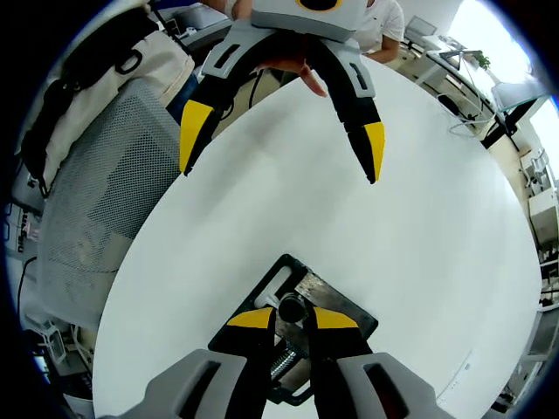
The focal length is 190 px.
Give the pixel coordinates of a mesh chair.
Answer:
(97, 201)

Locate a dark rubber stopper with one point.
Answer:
(290,307)

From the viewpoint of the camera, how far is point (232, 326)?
0.263ft

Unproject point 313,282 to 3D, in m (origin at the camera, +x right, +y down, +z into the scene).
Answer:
(0.022, 0.052, 0.149)

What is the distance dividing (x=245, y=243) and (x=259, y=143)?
136mm

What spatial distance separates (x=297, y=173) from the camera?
8.71 inches

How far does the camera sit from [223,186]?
22.0 cm

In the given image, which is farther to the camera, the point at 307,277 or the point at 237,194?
the point at 237,194

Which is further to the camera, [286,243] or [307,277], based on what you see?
[286,243]

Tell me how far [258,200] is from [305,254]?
0.271ft

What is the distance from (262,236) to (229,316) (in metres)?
0.100

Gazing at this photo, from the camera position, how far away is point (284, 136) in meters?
0.236

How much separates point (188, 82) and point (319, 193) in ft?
0.899

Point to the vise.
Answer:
[336, 307]

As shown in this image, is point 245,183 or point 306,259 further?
point 245,183

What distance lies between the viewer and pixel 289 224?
206mm

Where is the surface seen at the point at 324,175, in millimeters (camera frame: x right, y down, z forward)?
(46, -57, 220)

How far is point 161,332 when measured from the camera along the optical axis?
0.173 m

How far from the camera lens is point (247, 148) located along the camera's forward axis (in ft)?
0.765

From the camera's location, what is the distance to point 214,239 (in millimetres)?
204
